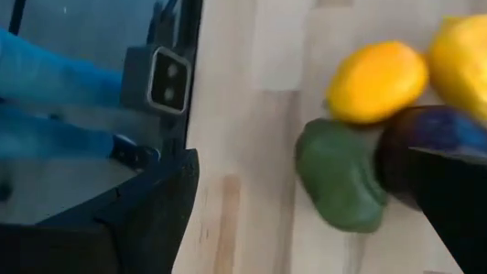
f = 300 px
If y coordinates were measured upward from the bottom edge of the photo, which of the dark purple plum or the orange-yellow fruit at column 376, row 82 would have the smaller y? The dark purple plum.
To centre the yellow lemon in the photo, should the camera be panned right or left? Right.
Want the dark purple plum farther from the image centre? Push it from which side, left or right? Left.
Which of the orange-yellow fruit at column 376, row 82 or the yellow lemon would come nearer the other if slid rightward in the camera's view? The orange-yellow fruit.
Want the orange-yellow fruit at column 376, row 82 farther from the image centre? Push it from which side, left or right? Left.
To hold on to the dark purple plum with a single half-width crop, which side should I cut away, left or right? Left.
